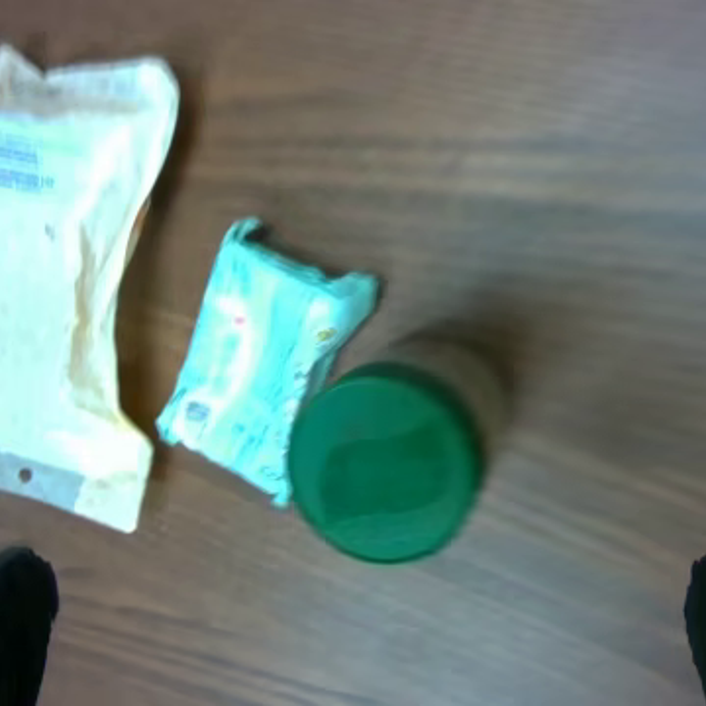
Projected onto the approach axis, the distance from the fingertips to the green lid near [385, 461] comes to 10.1cm.
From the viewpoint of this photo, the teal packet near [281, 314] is 26.8cm away.
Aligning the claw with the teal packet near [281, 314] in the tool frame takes 4.4cm to the left and 2.6cm down.
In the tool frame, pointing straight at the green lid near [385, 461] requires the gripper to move down.
